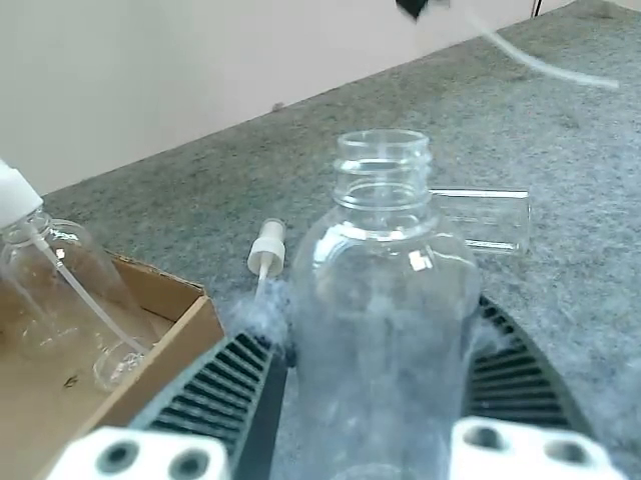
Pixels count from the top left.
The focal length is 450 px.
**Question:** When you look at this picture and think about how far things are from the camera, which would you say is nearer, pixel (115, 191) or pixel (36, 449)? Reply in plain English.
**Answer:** Pixel (36, 449) is the nearer one.

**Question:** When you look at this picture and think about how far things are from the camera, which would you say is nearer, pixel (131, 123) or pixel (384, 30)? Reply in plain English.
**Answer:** Pixel (131, 123) is the nearer one.

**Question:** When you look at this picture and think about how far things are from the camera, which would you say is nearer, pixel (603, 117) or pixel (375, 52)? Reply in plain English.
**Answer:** Pixel (603, 117) is the nearer one.

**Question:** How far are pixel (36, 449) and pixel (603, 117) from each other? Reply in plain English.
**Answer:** roughly 46.5 centimetres

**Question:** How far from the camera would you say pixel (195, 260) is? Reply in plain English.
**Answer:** Close to 31.8 centimetres.

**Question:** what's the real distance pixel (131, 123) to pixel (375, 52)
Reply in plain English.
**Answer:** My estimate is 27.5 centimetres.

